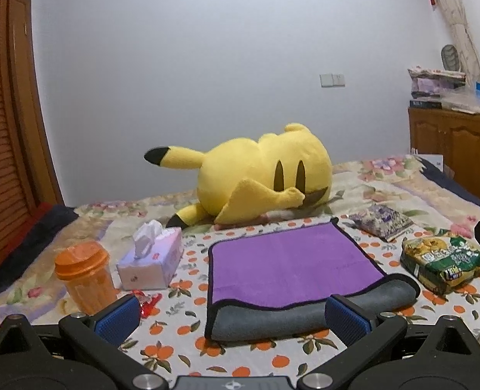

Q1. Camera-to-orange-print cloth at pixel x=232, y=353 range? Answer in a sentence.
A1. The distance between the lens and the orange-print cloth at pixel x=232, y=353 is 315 millimeters.

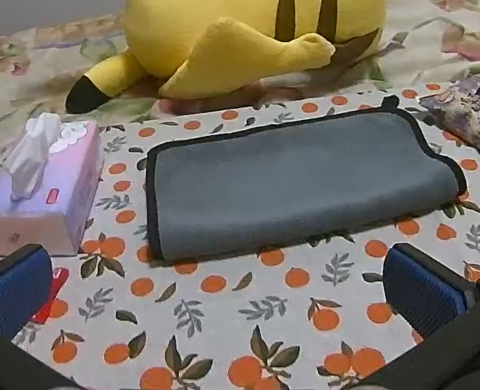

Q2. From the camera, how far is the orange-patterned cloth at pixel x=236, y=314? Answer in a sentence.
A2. The z-distance from the camera to the orange-patterned cloth at pixel x=236, y=314 is 403 millimeters.

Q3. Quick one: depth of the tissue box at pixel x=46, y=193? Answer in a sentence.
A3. From where the picture was taken, the tissue box at pixel x=46, y=193 is about 446 millimeters away.

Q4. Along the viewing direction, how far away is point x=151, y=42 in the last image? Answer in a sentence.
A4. The distance from the camera to point x=151, y=42 in the last image comes out to 664 millimeters.

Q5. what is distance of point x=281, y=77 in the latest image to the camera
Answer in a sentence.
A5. The distance between the lens and point x=281, y=77 in the latest image is 737 millimeters.

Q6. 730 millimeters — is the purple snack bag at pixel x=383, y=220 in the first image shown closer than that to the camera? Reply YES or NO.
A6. YES

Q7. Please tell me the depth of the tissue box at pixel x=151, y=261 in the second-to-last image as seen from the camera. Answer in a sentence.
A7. The range from the camera to the tissue box at pixel x=151, y=261 in the second-to-last image is 468 millimeters.

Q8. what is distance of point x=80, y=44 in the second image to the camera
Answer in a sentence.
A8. The camera sees point x=80, y=44 in the second image at a depth of 904 millimeters.

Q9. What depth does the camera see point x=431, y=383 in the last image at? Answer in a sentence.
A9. From the lens, point x=431, y=383 in the last image is about 68 millimeters away.

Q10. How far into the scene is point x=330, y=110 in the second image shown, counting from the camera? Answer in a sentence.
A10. Point x=330, y=110 in the second image shown lies at roughly 631 millimeters from the camera.

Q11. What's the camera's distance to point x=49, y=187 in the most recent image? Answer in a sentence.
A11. Measured from the camera, point x=49, y=187 in the most recent image is 453 millimeters away.

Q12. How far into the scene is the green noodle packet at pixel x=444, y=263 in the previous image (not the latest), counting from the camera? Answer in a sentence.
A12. The distance between the lens and the green noodle packet at pixel x=444, y=263 in the previous image (not the latest) is 358 millimeters.

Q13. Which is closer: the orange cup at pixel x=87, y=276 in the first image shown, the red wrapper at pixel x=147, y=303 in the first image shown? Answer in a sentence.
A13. Depth-wise, of the orange cup at pixel x=87, y=276 in the first image shown and the red wrapper at pixel x=147, y=303 in the first image shown, the nearer is the orange cup.

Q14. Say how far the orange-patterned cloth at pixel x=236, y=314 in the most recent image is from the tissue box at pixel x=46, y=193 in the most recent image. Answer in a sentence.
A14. As the crow flies, the orange-patterned cloth at pixel x=236, y=314 in the most recent image to the tissue box at pixel x=46, y=193 in the most recent image is 202 millimeters.

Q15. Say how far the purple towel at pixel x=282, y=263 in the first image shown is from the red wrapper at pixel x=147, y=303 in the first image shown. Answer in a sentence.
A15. Measured in 3D, the distance from the purple towel at pixel x=282, y=263 in the first image shown to the red wrapper at pixel x=147, y=303 in the first image shown is 249 millimeters.

